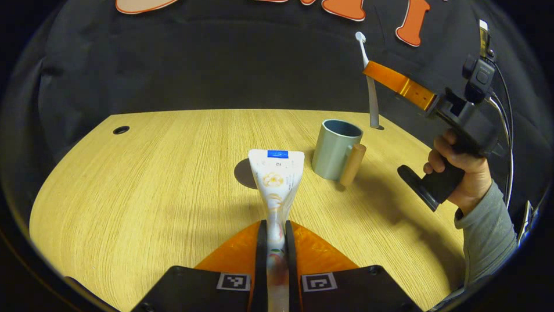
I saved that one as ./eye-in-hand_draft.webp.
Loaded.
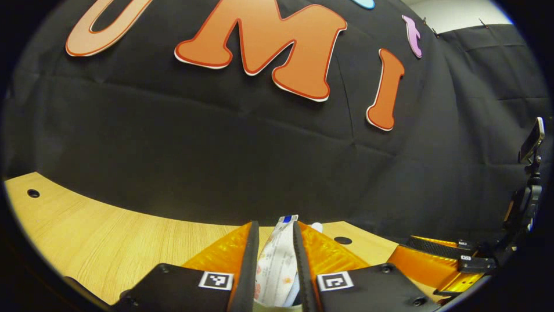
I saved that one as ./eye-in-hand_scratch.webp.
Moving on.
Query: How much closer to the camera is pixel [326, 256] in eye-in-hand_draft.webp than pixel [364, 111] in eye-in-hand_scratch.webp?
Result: 42.5cm.
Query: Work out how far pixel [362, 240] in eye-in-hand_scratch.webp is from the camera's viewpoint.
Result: About 49.8cm.
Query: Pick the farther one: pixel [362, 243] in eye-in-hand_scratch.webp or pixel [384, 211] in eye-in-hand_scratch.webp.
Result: Pixel [384, 211] in eye-in-hand_scratch.webp.
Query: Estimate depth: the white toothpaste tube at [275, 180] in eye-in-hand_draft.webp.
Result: About 13.8cm.
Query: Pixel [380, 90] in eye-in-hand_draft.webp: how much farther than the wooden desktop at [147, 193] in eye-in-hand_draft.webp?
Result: About 39.8cm.
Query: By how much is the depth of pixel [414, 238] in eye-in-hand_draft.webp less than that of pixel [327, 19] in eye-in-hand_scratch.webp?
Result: 14.1cm.
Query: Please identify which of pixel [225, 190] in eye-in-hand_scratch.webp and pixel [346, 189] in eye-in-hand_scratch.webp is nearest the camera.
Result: Pixel [225, 190] in eye-in-hand_scratch.webp.
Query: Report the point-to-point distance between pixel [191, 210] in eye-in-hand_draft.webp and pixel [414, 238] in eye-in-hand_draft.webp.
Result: About 38.5cm.
